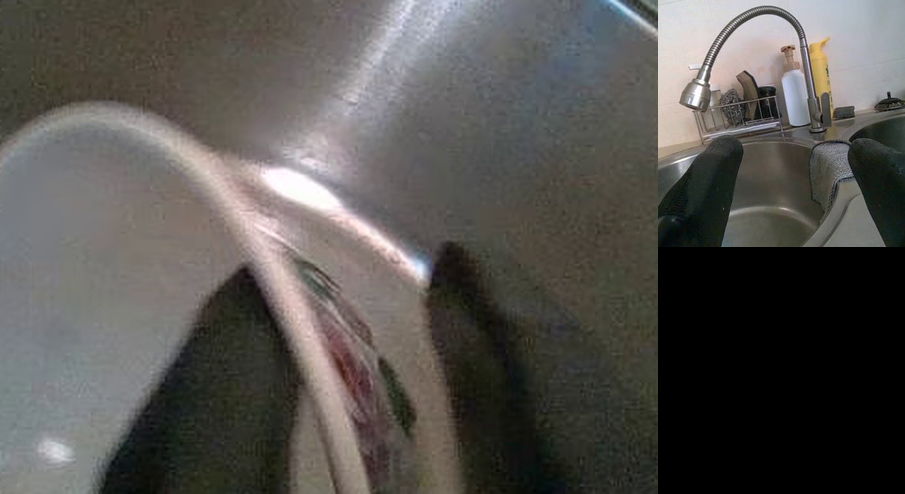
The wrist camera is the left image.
The distance between the lens and the bowl @ (x=75, y=345) is 152 millimeters.
The vector from the bowl @ (x=75, y=345) to point (x=651, y=30) has a length of 267 millimeters.
Of point (x=154, y=423) and point (x=512, y=66), the one with the larger depth is point (x=512, y=66).
